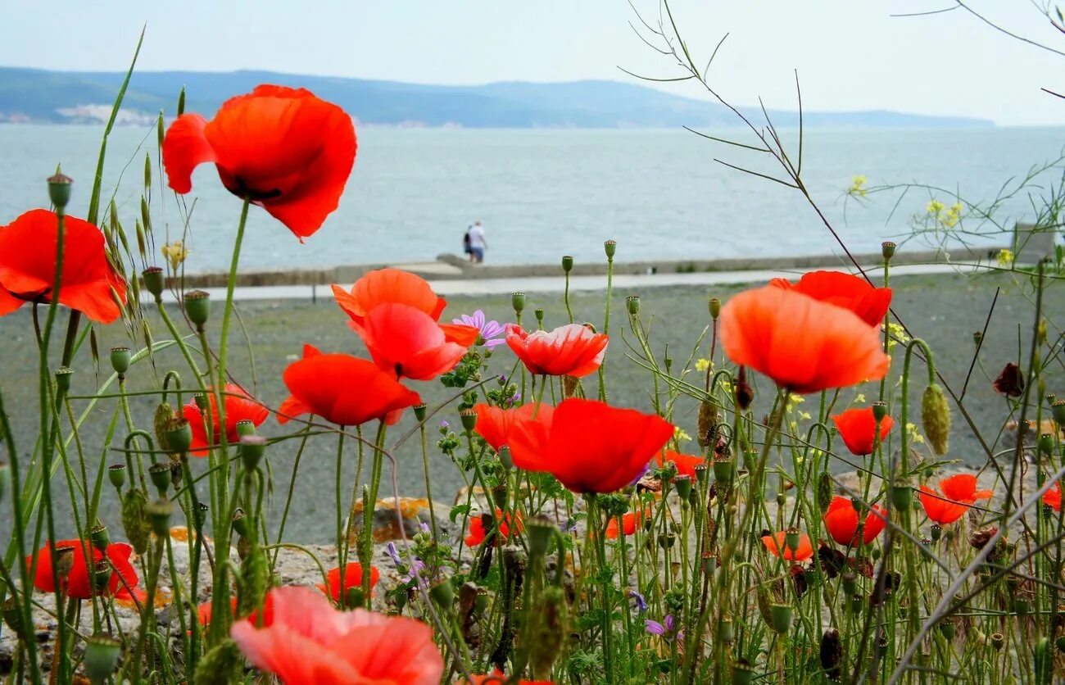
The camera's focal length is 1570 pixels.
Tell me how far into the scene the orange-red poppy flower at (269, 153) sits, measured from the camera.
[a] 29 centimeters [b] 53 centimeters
[b] 53 centimeters
